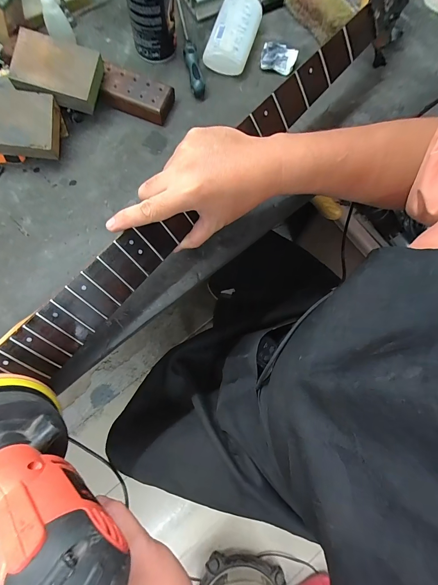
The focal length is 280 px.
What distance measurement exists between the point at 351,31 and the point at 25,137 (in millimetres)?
422

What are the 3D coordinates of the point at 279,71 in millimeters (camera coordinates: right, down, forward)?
(90, -333, 457)

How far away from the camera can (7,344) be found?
0.267 m

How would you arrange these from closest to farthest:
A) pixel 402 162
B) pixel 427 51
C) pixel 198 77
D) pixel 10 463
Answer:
pixel 10 463 → pixel 402 162 → pixel 198 77 → pixel 427 51

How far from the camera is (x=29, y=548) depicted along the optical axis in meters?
0.134

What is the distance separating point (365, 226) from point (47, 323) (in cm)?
78.7

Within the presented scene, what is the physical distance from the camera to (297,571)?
863 mm

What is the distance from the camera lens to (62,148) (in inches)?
15.91

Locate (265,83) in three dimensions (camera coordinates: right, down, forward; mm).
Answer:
(69, -317, 458)

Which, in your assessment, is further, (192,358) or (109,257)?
(192,358)

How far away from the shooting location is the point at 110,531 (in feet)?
0.514

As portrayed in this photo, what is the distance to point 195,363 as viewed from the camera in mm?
561

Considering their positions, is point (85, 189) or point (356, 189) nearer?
point (356, 189)

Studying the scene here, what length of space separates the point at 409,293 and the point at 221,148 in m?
0.219

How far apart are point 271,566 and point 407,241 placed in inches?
42.89

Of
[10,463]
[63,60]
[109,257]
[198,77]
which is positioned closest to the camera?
[10,463]

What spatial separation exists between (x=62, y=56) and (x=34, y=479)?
1.579ft

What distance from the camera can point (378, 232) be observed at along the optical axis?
2.624 feet

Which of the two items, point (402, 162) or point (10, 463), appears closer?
point (10, 463)

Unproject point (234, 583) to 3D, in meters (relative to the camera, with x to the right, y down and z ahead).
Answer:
(0.043, 0.849, 0.749)

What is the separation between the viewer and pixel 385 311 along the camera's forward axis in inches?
9.63

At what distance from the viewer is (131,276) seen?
31.5 cm

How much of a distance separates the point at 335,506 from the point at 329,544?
0.027m
